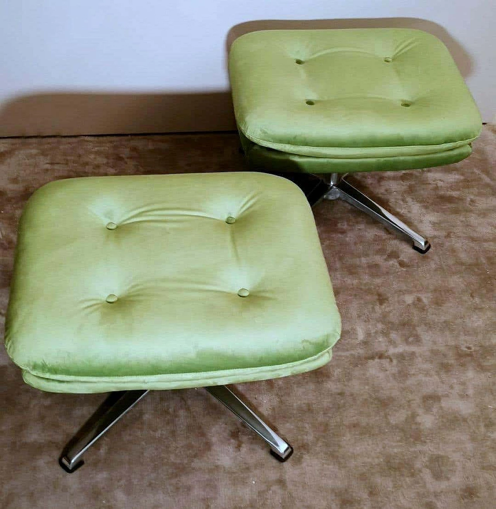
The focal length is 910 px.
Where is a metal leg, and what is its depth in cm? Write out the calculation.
Pixel: (374, 210)
Edges: (329, 180), (429, 248)
Size in the image = √((429 - 329)² + (248 - 180)²) = 121 px
True size ≈ 25.4 cm
Distance = focal length · true size / size in the image = 910 · 25.4 / 121 = 191.0 cm
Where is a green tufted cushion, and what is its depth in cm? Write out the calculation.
Pixel: (168, 284)
Edges: (13, 289), (326, 277)
Size in the image = √((326 - 13)² + (289 - 277)²) = 313 px
True size ≈ 49.2 cm
Distance = focal length · true size / size in the image = 910 · 49.2 / 313 = 143.0 cm
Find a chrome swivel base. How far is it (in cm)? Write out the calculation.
Pixel: (132, 397)
Edges: (79, 430), (286, 442)
Size in the image = √((286 - 79)² + (442 - 430)²) = 207 px
True size ≈ 36.8 cm
Distance = focal length · true size / size in the image = 910 · 36.8 / 207 = 161.8 cm
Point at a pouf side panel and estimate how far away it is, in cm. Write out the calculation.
Pixel: (178, 379)
Edges: (30, 385), (328, 361)
Size in the image = √((328 - 30)² + (385 - 361)²) = 299 px
True size ≈ 46.0 cm
Distance = focal length · true size / size in the image = 910 · 46.0 / 299 = 140.0 cm
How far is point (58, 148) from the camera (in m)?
2.087
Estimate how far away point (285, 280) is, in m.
1.436
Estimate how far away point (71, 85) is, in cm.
197.3
